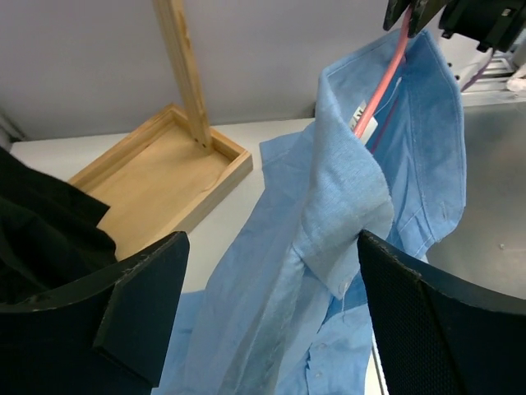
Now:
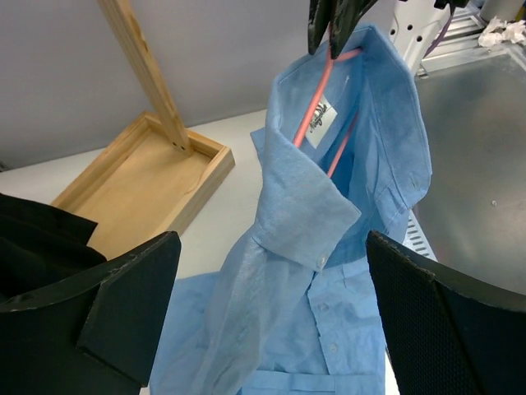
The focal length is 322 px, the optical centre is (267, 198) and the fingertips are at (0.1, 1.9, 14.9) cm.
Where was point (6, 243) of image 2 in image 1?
[39, 221]
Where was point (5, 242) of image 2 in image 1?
[38, 219]
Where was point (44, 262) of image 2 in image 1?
[66, 241]
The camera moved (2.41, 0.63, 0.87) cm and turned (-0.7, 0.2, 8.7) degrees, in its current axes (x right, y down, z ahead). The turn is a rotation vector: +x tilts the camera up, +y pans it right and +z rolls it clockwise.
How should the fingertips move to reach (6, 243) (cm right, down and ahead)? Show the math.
In image 1: (39, 221)
Lens distortion: small
Without the rotation = (39, 221) rotated by (0.7, -0.2, -8.7) degrees = (43, 251)
Shift in x = 43 - 6 = 37 px
Pixels from centre = 43 - 267 = -224 px
Depth = (focal length * move right - pixels from centre * move ahead) / shift = (322 * 2.41 - (-224) * 0.87) / 37 = (776.02 - (-194.88)) / 37 = 970.9 / 37 = 26.2 cm
Right of the camera: about -21.5 cm
Down from the camera: about 3.8 cm
Offset = (right, down, depth) - fingertips = (-21.5, 3.8, 26.2) - (0.1, 1.9, 14.9) = (-21.6, 1.9, 11.3) cm
Between the fingers? no
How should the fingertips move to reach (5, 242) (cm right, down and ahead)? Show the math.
In image 1: (38, 219)
Lens distortion: small
Without the rotation = (38, 219) rotated by (0.7, -0.2, -8.7) degrees = (42, 250)
Shift in x = 42 - 5 = 37 px
Pixels from centre = 42 - 267 = -225 px
Depth = (focal length * move right - pixels from centre * move ahead) / shift = (322 * 2.41 - (-225) * 0.87) / 37 = (776.02 - (-195.75)) / 37 = 971.77 / 37 = 26.3 cm
Right of the camera: about -21.7 cm
Down from the camera: about 3.7 cm
Offset = (right, down, depth) - fingertips = (-21.7, 3.7, 26.3) - (0.1, 1.9, 14.9) = (-21.8, 1.8, 11.4) cm
Between the fingers? no
